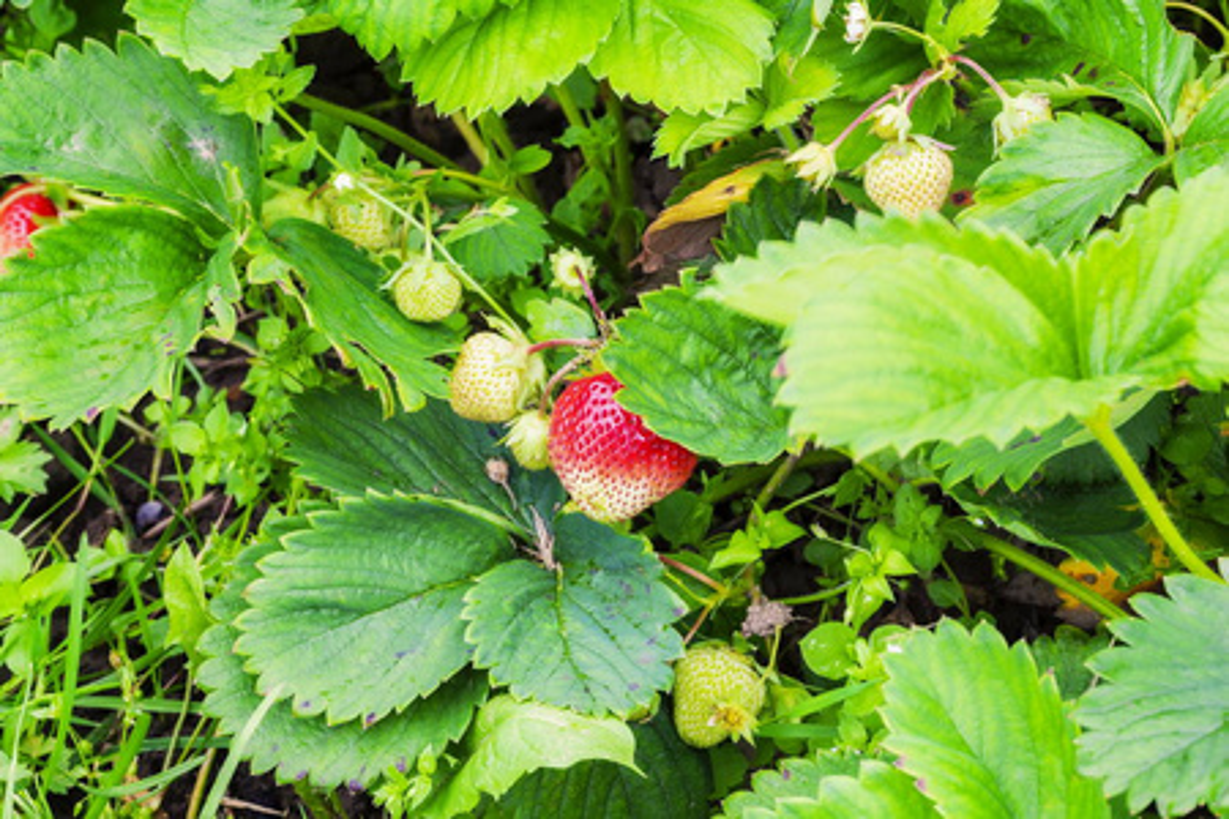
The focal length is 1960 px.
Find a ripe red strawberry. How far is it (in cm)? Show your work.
Position in the image: (613, 454)
Edges: (561, 394), (656, 500)
Size in the image = sqrt((656 - 561)^2 + (500 - 394)^2) = 142 px
Physical size ≈ 2.9 cm
Depth = focal length * physical size / size in the image = 1960 * 2.9 / 142 = 40.0 cm
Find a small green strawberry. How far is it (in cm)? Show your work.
Position in the image: (716, 694)
Edges: (711, 746), (722, 645)
Size in the image = sqrt((722 - 711)^2 + (746 - 645)^2) = 102 px
Physical size ≈ 2.1 cm
Depth = focal length * physical size / size in the image = 1960 * 2.1 / 102 = 40.4 cm
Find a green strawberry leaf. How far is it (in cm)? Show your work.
Position in the image: (839, 241)
Edges: (716, 282), (1050, 255)
Size in the image = sqrt((1050 - 716)^2 + (282 - 255)^2) = 335 px
Physical size ≈ 5.3 cm
Depth = focal length * physical size / size in the image = 1960 * 5.3 / 335 = 31.0 cm
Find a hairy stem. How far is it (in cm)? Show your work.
Position in the image: (1039, 569)
Edges: (957, 525), (1126, 615)
Size in the image = sqrt((1126 - 957)^2 + (615 - 525)^2) = 191 px
Physical size ≈ 4.2 cm
Depth = focal length * physical size / size in the image = 1960 * 4.2 / 191 = 43.1 cm
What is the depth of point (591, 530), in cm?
42.1
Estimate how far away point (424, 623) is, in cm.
40.7
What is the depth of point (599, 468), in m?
0.40
